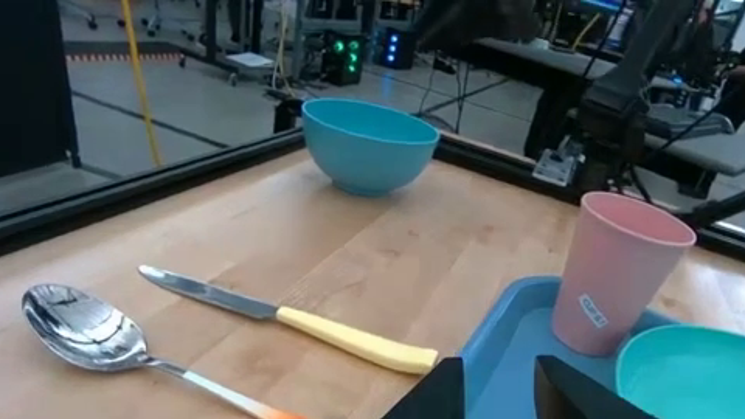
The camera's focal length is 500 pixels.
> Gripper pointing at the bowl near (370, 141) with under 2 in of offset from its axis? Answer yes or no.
No.
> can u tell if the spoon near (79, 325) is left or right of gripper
Left.
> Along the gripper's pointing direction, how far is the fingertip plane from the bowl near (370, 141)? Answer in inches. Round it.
Approximately 17 in.
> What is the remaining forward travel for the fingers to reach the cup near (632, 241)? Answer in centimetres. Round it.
Approximately 22 cm.
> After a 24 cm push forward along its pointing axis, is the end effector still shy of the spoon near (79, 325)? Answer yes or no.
No.
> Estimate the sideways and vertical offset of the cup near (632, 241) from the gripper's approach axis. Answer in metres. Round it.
0.11 m right; 0.03 m down.
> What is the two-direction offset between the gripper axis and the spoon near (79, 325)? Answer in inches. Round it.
8 in left; 2 in down.
